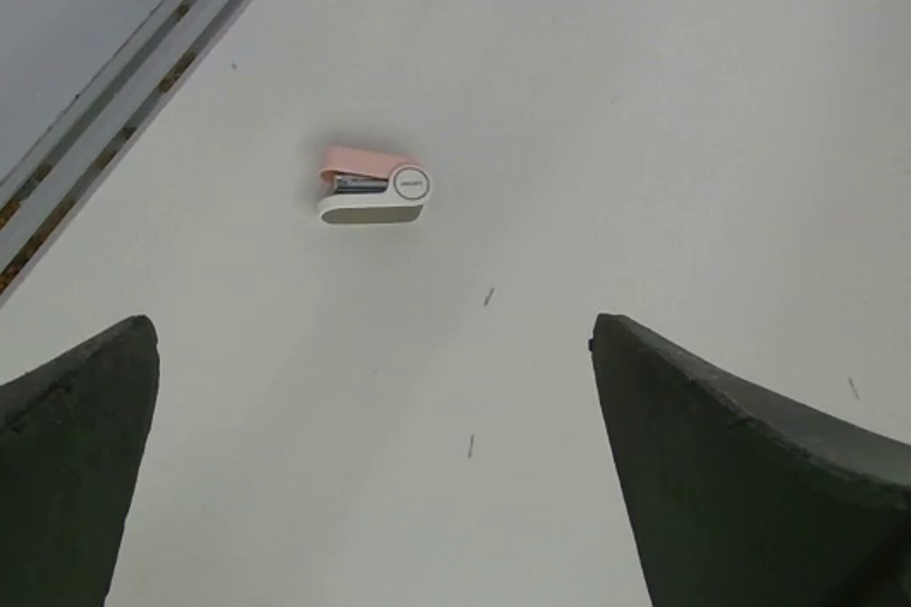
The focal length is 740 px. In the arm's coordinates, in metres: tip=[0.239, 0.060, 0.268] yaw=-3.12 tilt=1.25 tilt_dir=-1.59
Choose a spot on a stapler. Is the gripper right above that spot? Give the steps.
Stapler: pixel (377, 183)
Going straight down, the gripper lands at: (313, 450)
Offset right in the image ≈ 0.031 m
Offset up in the image ≈ 0.147 m
Image right, in the arm's axes = (cos(yaw), sin(yaw)) = (cos(-3.12), sin(-3.12)) = (-1.000, -0.022)
Image up, in the arm's axes = (-sin(yaw), cos(yaw)) = (0.022, -1.000)
Move = offset right × image right + offset up × image up = 0.031 × (-1.000, -0.022) + 0.147 × (0.022, -1.000) = (-0.028, -0.148) m
New position = tip + move = (0.239, 0.060) + (-0.028, -0.148) = (0.211, -0.088) m
Length of the move = √((-0.028)² + (-0.148)²) = 0.151 m
Lined up (within 0.02 m)? 0.151 ≥ 0.02, so no
